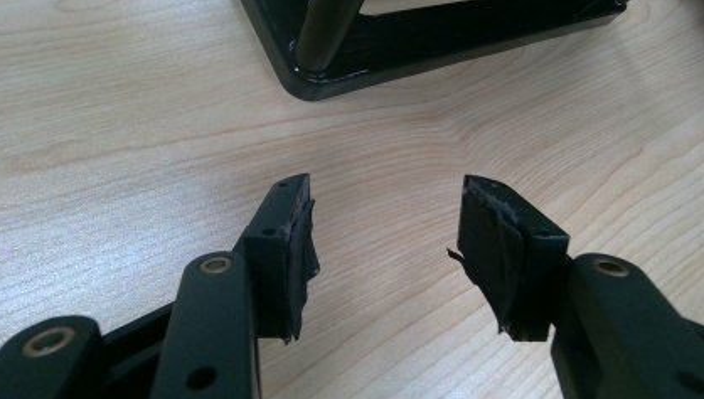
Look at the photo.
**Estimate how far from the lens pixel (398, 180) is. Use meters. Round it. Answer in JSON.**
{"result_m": 0.16}

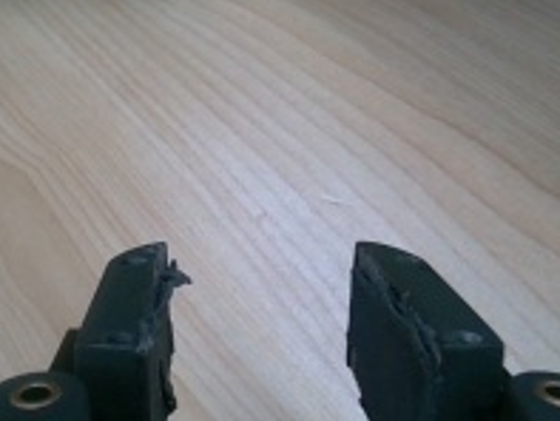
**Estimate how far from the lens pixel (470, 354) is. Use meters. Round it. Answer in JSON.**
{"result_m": 0.07}

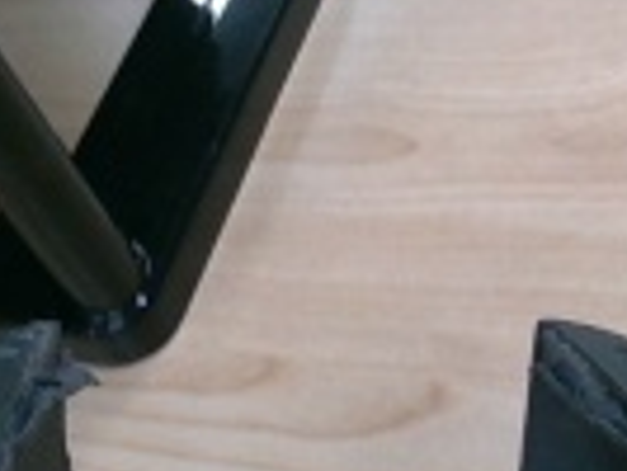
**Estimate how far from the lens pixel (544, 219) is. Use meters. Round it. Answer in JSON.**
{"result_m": 0.21}

